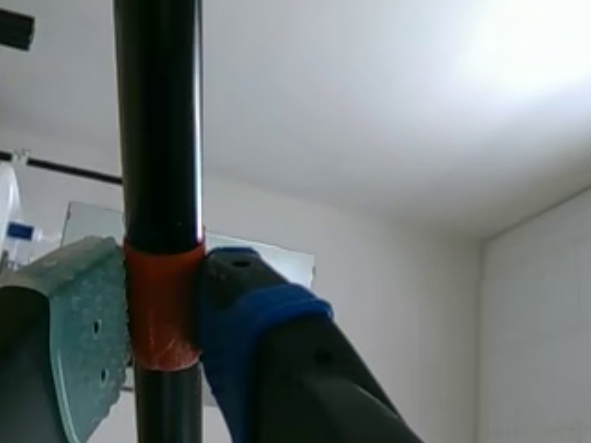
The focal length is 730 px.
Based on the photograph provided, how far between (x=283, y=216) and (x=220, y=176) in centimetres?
29.8

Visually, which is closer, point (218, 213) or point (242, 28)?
point (242, 28)

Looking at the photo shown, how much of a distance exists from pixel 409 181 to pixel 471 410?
97.4 cm

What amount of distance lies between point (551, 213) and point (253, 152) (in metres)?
1.11

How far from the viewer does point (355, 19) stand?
73.27 inches

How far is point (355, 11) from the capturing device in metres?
1.84

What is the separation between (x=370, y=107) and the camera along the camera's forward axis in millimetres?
2233

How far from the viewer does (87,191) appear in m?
2.62

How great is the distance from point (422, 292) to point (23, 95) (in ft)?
5.57

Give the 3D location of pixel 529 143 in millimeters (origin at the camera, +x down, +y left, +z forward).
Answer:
(-245, -727, 2343)

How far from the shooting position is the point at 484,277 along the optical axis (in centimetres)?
305.4

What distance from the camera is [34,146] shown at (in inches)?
99.05

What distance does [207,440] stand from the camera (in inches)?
99.97

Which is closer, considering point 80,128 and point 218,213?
point 80,128

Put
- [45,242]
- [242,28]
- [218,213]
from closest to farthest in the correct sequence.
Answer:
[242,28], [45,242], [218,213]

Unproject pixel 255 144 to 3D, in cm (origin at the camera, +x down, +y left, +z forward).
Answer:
(-26.3, 14.1, 250.3)

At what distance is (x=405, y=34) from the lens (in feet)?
6.24

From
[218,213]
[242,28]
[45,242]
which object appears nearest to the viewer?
[242,28]

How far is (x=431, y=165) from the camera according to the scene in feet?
8.30

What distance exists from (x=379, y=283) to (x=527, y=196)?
25.41 inches

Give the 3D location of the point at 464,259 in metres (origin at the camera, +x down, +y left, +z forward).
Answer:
(0.160, -0.697, 3.082)

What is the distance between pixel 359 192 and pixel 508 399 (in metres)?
0.95
